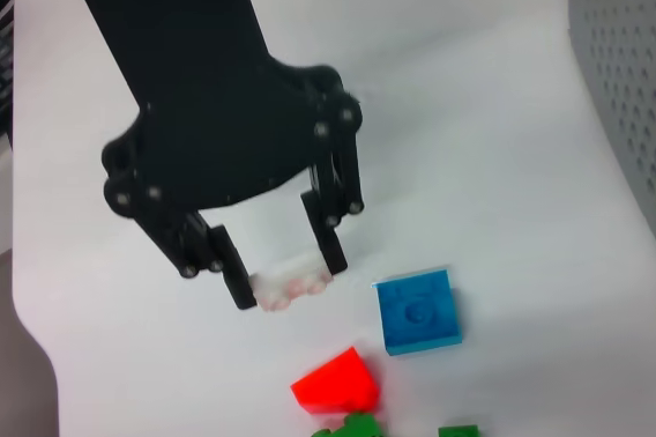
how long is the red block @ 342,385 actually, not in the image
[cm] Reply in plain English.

Judging from the image, the red block @ 342,385 is about 3.0 cm long.

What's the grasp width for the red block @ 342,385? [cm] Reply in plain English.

To grasp the red block @ 342,385, the gripper must open about 2.2 cm.

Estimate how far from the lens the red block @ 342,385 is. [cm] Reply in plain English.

In this image, the depth of the red block @ 342,385 is roughly 28.7 cm.

